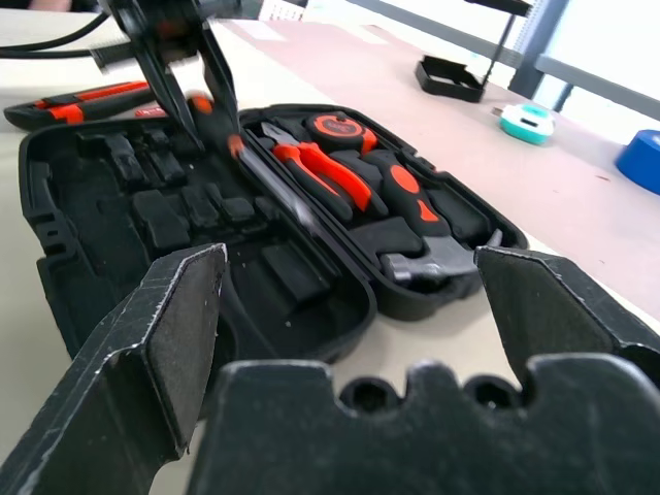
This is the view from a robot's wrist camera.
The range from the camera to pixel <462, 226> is 29 cm.
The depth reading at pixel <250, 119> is 36 cm.
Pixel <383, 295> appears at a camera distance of 22 cm.
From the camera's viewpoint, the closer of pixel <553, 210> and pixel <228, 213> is pixel <228, 213>.
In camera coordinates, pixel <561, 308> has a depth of 7 cm.
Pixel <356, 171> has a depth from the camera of 31 cm.
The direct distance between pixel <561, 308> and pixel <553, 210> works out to 36 cm.
